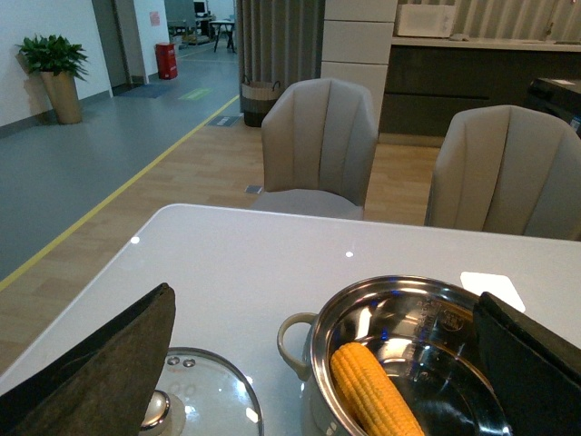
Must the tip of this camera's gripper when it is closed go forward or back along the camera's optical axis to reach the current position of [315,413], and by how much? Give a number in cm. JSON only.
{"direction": "forward", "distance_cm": 24.5}

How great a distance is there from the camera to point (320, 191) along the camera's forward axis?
1.609 meters

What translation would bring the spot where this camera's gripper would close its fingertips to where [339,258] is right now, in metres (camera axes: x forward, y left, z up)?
(0.622, -0.088, -0.048)

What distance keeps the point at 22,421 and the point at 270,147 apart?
143.0 centimetres

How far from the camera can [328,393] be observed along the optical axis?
1.061ft

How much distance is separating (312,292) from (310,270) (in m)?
0.061

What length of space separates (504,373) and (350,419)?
0.249m

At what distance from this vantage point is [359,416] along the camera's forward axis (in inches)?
13.35

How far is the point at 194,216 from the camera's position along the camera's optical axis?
0.858 metres

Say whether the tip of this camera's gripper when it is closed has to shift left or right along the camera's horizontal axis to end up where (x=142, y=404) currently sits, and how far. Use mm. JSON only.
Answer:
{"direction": "left", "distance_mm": 43}

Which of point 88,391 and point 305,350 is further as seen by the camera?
point 305,350

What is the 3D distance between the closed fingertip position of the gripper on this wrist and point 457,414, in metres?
0.390

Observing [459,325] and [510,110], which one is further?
[510,110]

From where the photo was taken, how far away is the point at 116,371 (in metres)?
0.071

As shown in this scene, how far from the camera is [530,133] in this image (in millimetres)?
1070

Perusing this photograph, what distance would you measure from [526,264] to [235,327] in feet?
1.899

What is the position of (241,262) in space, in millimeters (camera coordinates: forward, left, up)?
(703, 94, -76)

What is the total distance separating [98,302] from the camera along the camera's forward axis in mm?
595

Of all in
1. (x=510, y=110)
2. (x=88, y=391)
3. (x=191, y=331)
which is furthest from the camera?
(x=510, y=110)

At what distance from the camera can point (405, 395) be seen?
0.422 metres

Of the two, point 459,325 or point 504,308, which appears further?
point 459,325

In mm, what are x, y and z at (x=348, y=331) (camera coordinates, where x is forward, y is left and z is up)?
(425, -68, -126)

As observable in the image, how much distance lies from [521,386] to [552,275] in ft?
2.474

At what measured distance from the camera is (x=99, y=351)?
0.232 feet

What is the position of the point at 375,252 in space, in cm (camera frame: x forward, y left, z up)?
(74.2, -17.4, -6.0)

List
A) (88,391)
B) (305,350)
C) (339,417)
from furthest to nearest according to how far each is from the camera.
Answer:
(305,350)
(339,417)
(88,391)

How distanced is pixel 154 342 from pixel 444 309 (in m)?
0.397
